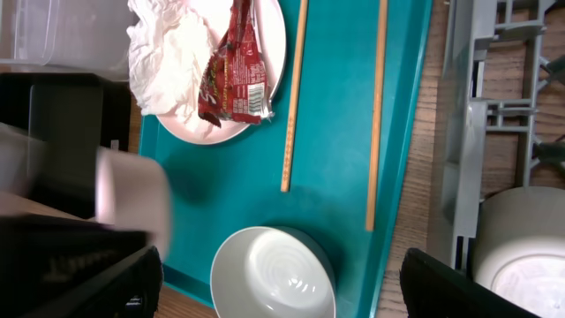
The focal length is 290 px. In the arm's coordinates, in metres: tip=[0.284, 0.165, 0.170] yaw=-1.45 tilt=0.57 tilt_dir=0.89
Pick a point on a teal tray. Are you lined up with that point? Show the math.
Teal tray: at (224, 175)
Spot straight below the gripper: (360, 191)
Offset right in the image: about -0.146 m
Offset up in the image: about 0.008 m
Image right, in the arm's axes = (cos(yaw), sin(yaw)) = (cos(-1.45), sin(-1.45)) = (0.121, -0.993)
Image up, in the arm's axes = (-sin(yaw), cos(yaw)) = (0.993, 0.121)
Move = offset right * image right + offset up * image up = -0.146 * (0.121, -0.993) + 0.008 * (0.993, 0.121) = (-0.010, 0.146) m
Target = tip + move = (0.284, 0.165) + (-0.010, 0.146) = (0.274, 0.311) m
Distance to move = sqrt((-0.010)^2 + 0.146^2) = 0.146 m
Lined up (within 0.02 m)? 0.146 >= 0.02, so no
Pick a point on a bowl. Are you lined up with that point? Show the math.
Bowl: at (271, 276)
Spot straight below the gripper: (360, 191)
Offset right in the image: about -0.086 m
Offset up in the image: about -0.093 m
Image right, in the arm's axes = (cos(yaw), sin(yaw)) = (cos(-1.45), sin(-1.45)) = (0.121, -0.993)
Image up, in the arm's axes = (-sin(yaw), cos(yaw)) = (0.993, 0.121)
Move = offset right * image right + offset up * image up = -0.086 * (0.121, -0.993) + (-0.093) * (0.993, 0.121) = (-0.103, 0.074) m
Target = tip + move = (0.284, 0.165) + (-0.103, 0.074) = (0.181, 0.239) m
Distance to move = sqrt((-0.103)^2 + 0.074^2) = 0.127 m
Lined up (within 0.02 m)? 0.127 >= 0.02, so no
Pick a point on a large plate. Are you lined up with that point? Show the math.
Large plate: at (207, 12)
Spot straight below the gripper: (360, 191)
Offset right in the image: about -0.168 m
Offset up in the image: about 0.187 m
Image right, in the arm's axes = (cos(yaw), sin(yaw)) = (cos(-1.45), sin(-1.45)) = (0.121, -0.993)
Image up, in the arm's axes = (-sin(yaw), cos(yaw)) = (0.993, 0.121)
Move = offset right * image right + offset up * image up = -0.168 * (0.121, -0.993) + 0.187 * (0.993, 0.121) = (0.165, 0.189) m
Target = tip + move = (0.284, 0.165) + (0.165, 0.189) = (0.449, 0.354) m
Distance to move = sqrt(0.165^2 + 0.189^2) = 0.251 m
Lined up (within 0.02 m)? 0.251 >= 0.02, so no
